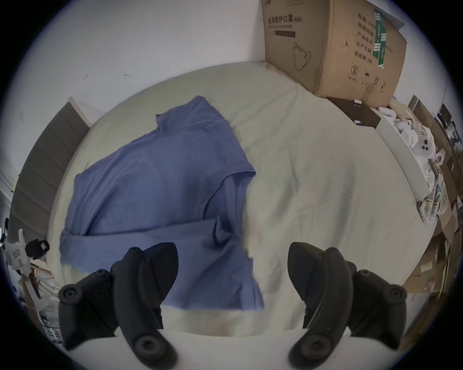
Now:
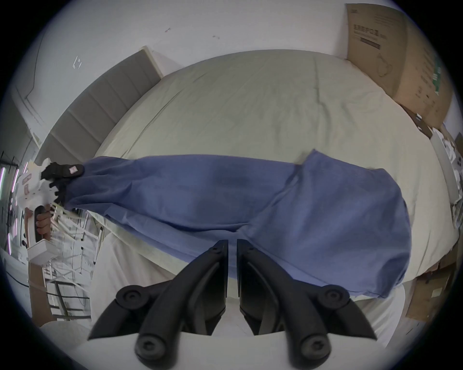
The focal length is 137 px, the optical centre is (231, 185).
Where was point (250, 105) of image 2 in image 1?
[120, 187]
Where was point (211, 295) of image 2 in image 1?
on the gripper
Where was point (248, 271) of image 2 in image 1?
on the gripper
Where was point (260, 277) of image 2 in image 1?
on the gripper
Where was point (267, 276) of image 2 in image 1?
on the gripper
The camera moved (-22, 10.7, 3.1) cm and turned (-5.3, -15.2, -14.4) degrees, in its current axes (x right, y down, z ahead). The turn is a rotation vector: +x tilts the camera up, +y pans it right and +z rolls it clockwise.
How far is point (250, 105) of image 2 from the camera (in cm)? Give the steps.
Same point in image 1: (120, 187)
Lens distortion: too large to triangulate
Depth ≈ 27.9 cm
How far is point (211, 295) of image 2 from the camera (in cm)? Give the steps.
Same point in image 1: it moves with the camera, so can't triangulate
Depth ≈ 6.5 cm
